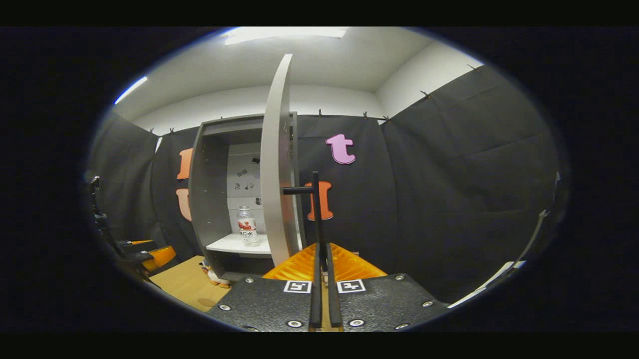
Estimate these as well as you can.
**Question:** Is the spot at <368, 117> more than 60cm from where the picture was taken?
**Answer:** yes

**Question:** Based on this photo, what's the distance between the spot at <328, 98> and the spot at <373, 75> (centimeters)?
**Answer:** ~85.1cm

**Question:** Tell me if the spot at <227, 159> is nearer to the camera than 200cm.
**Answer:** yes

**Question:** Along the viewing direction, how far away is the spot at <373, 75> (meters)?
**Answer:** ~1.759m

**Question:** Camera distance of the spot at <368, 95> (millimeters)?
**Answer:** ~2180mm

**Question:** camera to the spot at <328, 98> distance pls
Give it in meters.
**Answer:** ~2.036m

